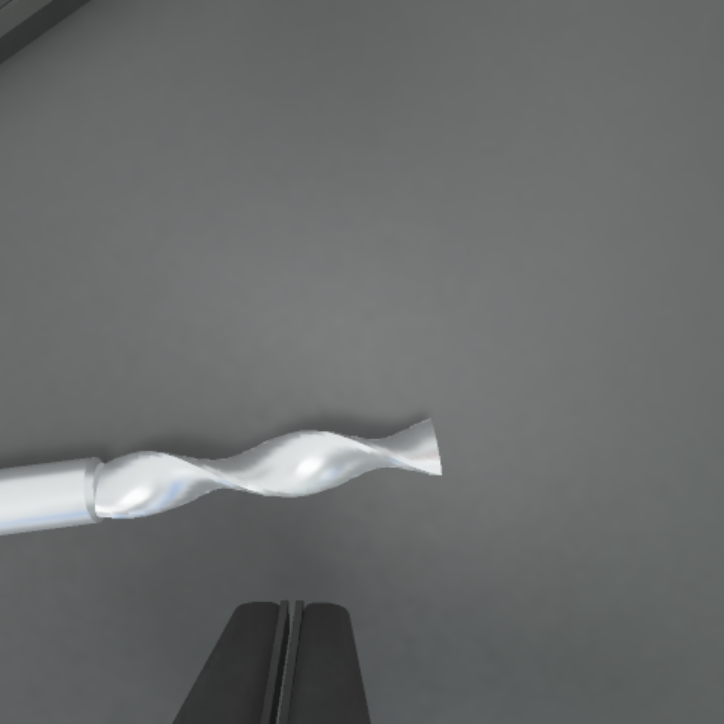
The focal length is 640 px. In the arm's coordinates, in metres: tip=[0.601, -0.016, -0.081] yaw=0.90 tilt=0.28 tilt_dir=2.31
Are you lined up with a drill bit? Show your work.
Drill bit: at (97, 489)
Going straight down, the gripper lands at: (296, 586)
Error right in the image ~ -0.029 m
Error up in the image ~ 0.018 m
Image right, in the arm's axes = (cos(yaw), sin(yaw)) = (cos(0.90), sin(0.90)) = (0.622, 0.783)
Image up, in the arm's axes = (-sin(yaw), cos(yaw)) = (-0.783, 0.622)
Move = error right * image right + error up * image up = -0.029 * (0.622, 0.783) + 0.018 * (-0.783, 0.622) = (-0.032, -0.012) m
New position = tip + move = (0.601, -0.016) + (-0.032, -0.012) = (0.569, -0.028) m
Length of the move = sqrt((-0.032)**2 + (-0.012)**2) = 0.034 m
Lined up (within 0.02 m)? 0.034 >= 0.02, so no
